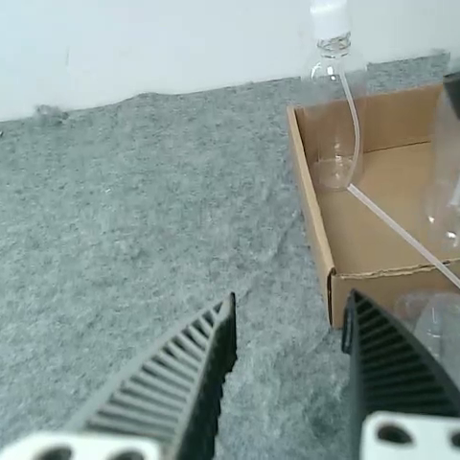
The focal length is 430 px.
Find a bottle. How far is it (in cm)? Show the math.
Pixel: (333, 101)
Edge pixels: (303, 95), (365, 95)
Span in the image = 365 - 303 = 62 px
Actual span ≈ 4.1 cm
Depth = focal length · actual span / span in the image = 430 · 4.1 / 62 = 28.4 cm
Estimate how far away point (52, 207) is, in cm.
34.6
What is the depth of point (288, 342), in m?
0.240
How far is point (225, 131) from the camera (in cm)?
39.4
